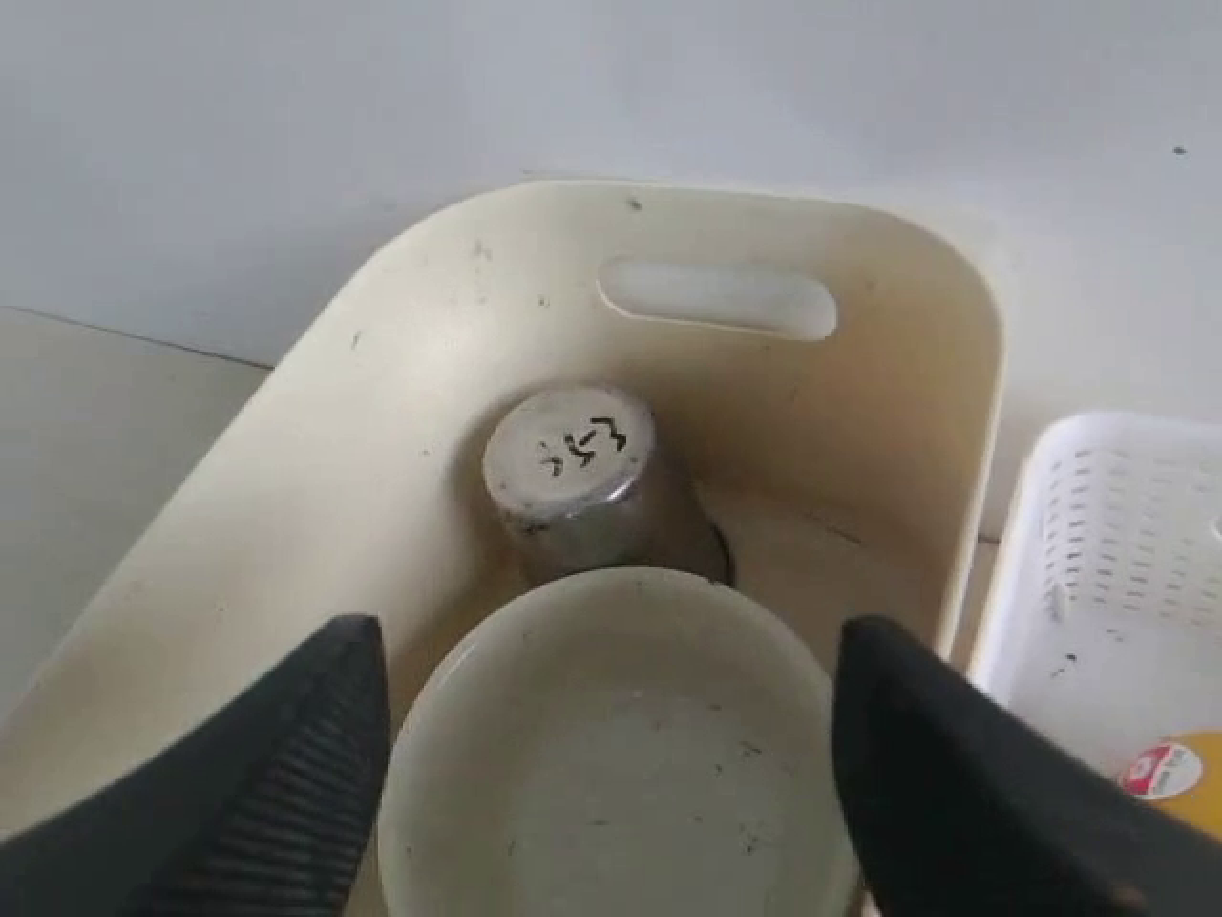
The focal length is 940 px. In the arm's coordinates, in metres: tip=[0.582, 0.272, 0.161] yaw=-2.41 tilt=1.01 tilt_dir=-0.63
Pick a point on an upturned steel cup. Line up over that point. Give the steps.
Upturned steel cup: at (569, 469)
Where the gripper would land: (797, 915)
Gap right in the image ≈ -0.047 m
Gap up in the image ≈ 0.111 m
Image right, in the arm's axes = (cos(yaw), sin(yaw)) = (cos(-2.41), sin(-2.41)) = (-0.744, -0.668)
Image up, in the arm's axes = (-sin(yaw), cos(yaw)) = (0.668, -0.744)
Move = gap right · image right + gap up · image up = -0.047 · (-0.744, -0.668) + 0.111 · (0.668, -0.744) = (0.109, -0.051) m
New position = tip + move = (0.582, 0.272) + (0.109, -0.051) = (0.691, 0.221) m
Distance to move = √(0.109² + (-0.051)²) = 0.120 m
Lined up to begin with (within 0.02 m)? 0.120 ≥ 0.02, so no
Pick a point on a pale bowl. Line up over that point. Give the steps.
Pale bowl: at (621, 765)
Where the gripper would land: (797, 915)
Gap right in the image ≈ -0.049 m
Gap up in the image ≈ 0.043 m
Image right, in the arm's axes = (cos(yaw), sin(yaw)) = (cos(-2.41), sin(-2.41)) = (-0.744, -0.668)
Image up, in the arm's axes = (-sin(yaw), cos(yaw)) = (0.668, -0.744)
Move = gap right · image right + gap up · image up = -0.049 · (-0.744, -0.668) + 0.043 · (0.668, -0.744) = (0.065, 0.001) m
New position = tip + move = (0.582, 0.272) + (0.065, 0.001) = (0.647, 0.273) m
Distance to move = √(0.065² + 0.001²) = 0.065 m
Lined up to begin with (within 0.02 m)? 0.065 ≥ 0.02, so no
